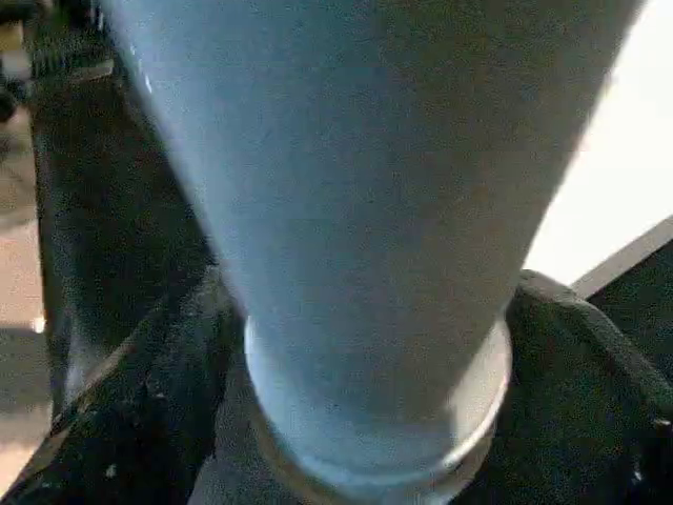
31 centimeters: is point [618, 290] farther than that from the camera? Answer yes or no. no
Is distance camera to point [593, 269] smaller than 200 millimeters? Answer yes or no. yes
